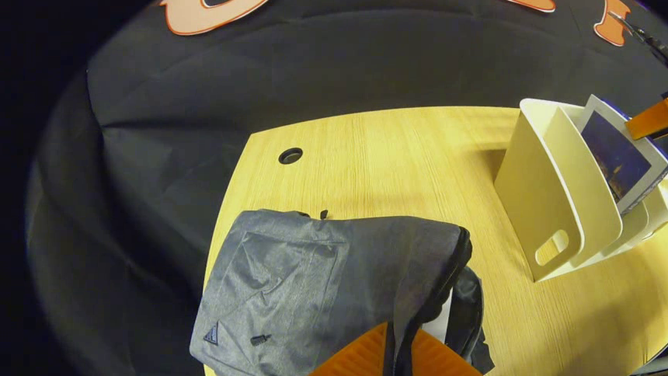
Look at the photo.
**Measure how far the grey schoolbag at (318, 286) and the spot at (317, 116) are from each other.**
Going straight from the grey schoolbag at (318, 286) to the spot at (317, 116) covers 470 millimetres.

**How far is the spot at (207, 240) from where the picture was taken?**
The distance between the lens and the spot at (207, 240) is 681 millimetres.

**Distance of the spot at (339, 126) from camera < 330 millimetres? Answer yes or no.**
No.

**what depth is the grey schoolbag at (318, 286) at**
The grey schoolbag at (318, 286) sits 309 millimetres from the camera.

